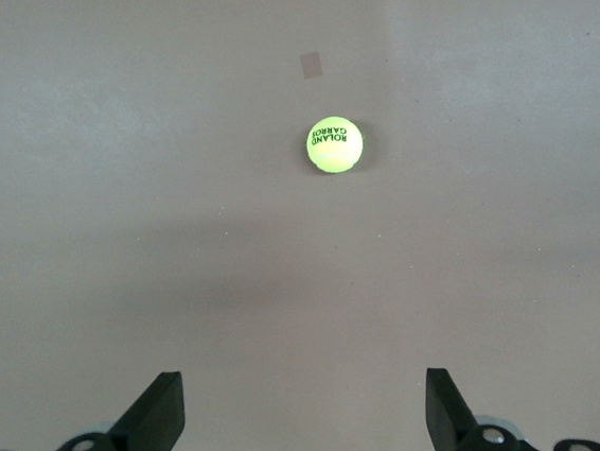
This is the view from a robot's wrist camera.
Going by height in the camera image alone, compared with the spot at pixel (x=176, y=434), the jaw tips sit higher.
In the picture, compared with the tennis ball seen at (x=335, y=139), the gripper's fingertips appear lower.
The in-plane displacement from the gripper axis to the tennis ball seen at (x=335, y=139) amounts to 1.3 centimetres to the right and 13.3 centimetres up.
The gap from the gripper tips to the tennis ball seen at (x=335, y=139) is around 35.4 centimetres.
